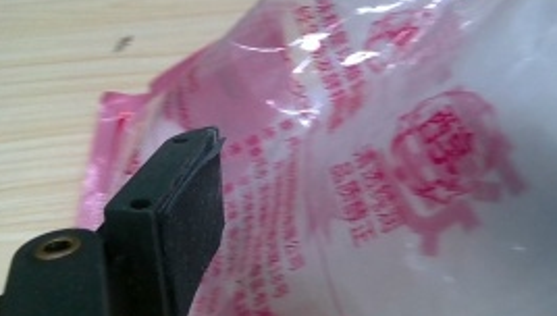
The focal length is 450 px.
Q1. Camera-to-pixel <71, 73> range? Use a full sentence.
A1. Pixel <71, 73> sits 24.4 cm from the camera.

Q2. How far off is pixel <129, 298> from whoever took this picture? Use a full sentence.
A2. The distance between the camera and pixel <129, 298> comes out to 7.6 cm.

Q3. Which of these is closer to the viewer: pixel <144, 306> or pixel <36, 28>? Use a full sentence.
A3. Of pixel <144, 306> and pixel <36, 28>, the shallower in depth is pixel <144, 306>.

Q4. Under 30 cm from the camera, pixel <9, 225>?
A4. yep

Q5. does pixel <123, 246> sit further than 5.6 cm away from the lens
A5. yep

